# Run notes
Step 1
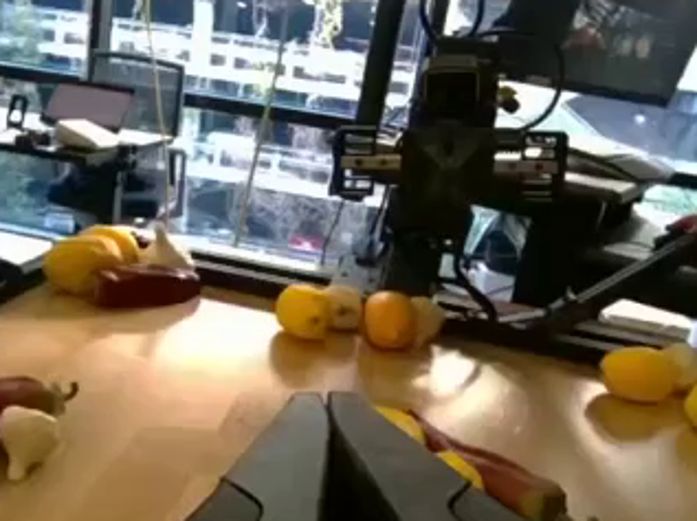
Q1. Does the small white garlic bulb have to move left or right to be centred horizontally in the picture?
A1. right

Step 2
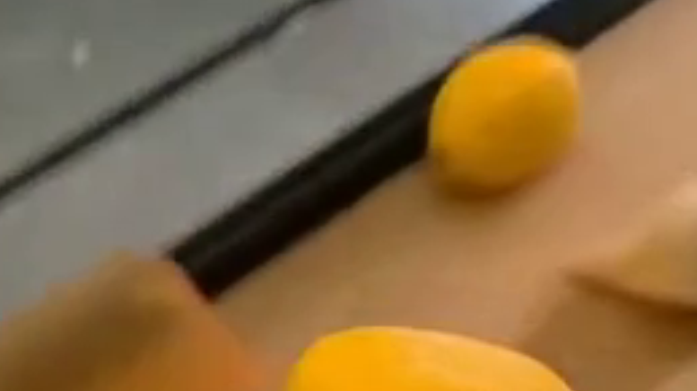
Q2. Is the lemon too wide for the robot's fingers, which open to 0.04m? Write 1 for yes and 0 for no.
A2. 1

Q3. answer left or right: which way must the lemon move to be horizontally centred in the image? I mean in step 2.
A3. left

